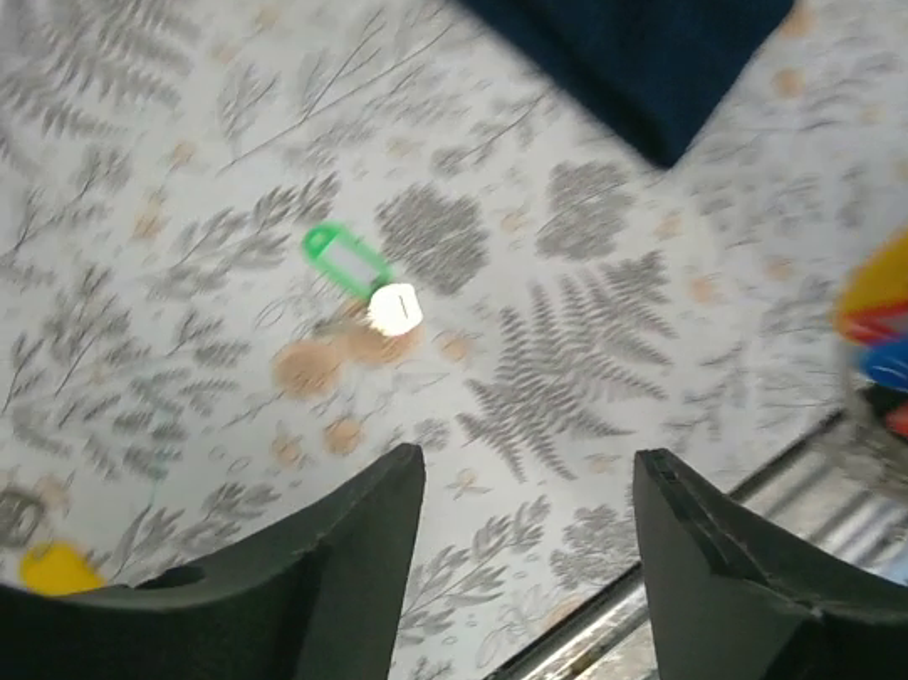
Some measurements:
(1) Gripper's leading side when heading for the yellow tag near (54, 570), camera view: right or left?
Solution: left
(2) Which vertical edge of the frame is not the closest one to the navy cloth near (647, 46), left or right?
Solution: left
